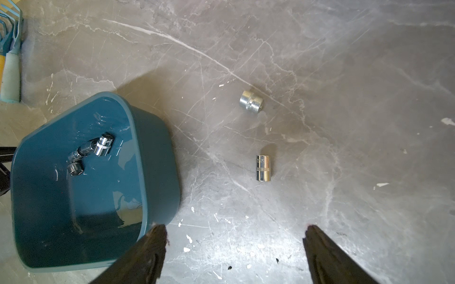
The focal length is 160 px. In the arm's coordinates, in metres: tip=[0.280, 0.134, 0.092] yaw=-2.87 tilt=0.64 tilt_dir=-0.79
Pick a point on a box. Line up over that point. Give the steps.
Box: at (157, 172)
Spot straight below the gripper: (257, 198)
Error right in the picture ≈ -0.096 m
Error up in the picture ≈ 0.027 m
Picture right, in the arm's axes = (cos(yaw), sin(yaw)) = (cos(-2.87), sin(-2.87)) = (-0.963, -0.268)
Picture up, in the arm's axes = (-sin(yaw), cos(yaw)) = (0.268, -0.963)
Move = error right · picture right + error up · picture up = -0.096 · (-0.963, -0.268) + 0.027 · (0.268, -0.963) = (0.100, 0.000) m
New position = tip + move = (0.280, 0.134) + (0.100, 0.000) = (0.380, 0.134) m
Length of the move = √(0.100² + 0.000²) = 0.100 m
Lined up to begin with (within 0.02 m)? 0.100 ≥ 0.02, so no
